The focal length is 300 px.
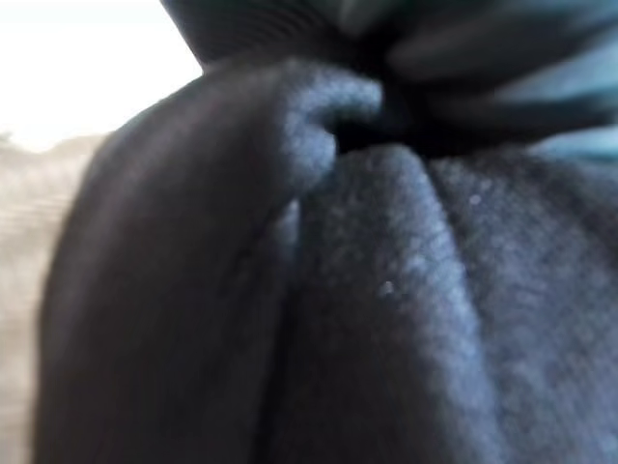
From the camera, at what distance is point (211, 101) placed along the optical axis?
6.3cm

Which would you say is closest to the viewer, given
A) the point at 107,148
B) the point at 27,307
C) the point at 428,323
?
the point at 428,323

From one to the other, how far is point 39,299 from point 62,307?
0.014m

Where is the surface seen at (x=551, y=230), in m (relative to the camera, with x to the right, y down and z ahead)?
(0.047, -0.004, 0.060)

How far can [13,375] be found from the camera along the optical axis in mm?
117

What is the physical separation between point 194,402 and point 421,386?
0.037 metres

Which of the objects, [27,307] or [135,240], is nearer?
[135,240]

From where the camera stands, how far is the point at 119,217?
0.061 metres

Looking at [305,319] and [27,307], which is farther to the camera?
[27,307]

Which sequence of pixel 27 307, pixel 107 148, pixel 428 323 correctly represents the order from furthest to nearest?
1. pixel 27 307
2. pixel 107 148
3. pixel 428 323

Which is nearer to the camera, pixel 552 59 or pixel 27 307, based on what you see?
pixel 552 59

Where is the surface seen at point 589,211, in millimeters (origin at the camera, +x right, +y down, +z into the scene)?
(55, -8, 61)

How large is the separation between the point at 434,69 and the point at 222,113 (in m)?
0.044

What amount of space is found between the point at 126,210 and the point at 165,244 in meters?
0.012

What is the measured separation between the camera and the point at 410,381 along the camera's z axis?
0.046 m

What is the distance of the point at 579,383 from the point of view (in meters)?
0.057

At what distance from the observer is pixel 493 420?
0.046 meters

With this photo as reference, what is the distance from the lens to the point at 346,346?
0.166 ft

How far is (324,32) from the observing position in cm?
7.0

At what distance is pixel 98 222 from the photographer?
0.063 m

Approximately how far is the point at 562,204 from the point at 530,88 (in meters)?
0.024

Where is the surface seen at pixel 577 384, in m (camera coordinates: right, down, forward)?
(0.050, 0.025, 0.057)
